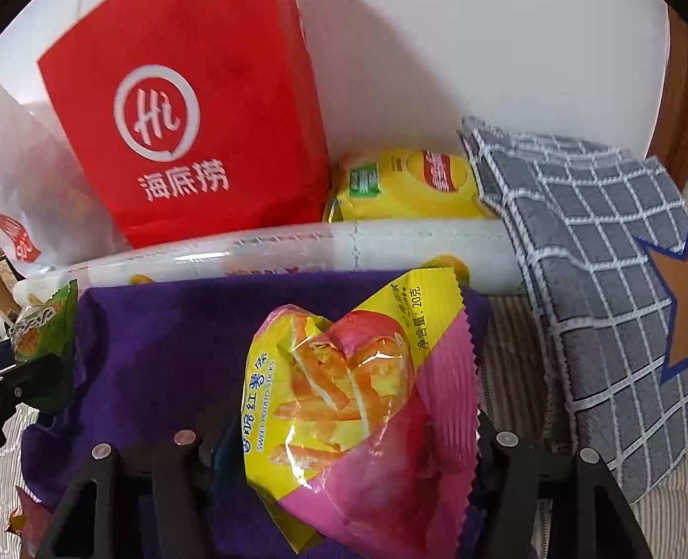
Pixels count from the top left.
How much distance separates the camera from the spot at x=250, y=183? Answer in mm. Roughly is fine.
Answer:
218
What's the distance between the spot at x=578, y=228 and the spot at x=97, y=412? Answer in mm. Roughly is fine.
Answer:
417
Depth-wise, which is further back, the spot at x=97, y=412 or the spot at x=182, y=504?
Answer:
spot at x=97, y=412
What's the camera's distance to the spot at x=579, y=132? Answer in mm. Roughly is fine.
Answer:
255
Which is closer to where the photo was taken from, the spot at x=578, y=228 or the spot at x=249, y=226?
Answer:
spot at x=578, y=228
Depth of the spot at x=478, y=62 from the viewer? Answer in mm. Roughly is fine.
Answer:
226
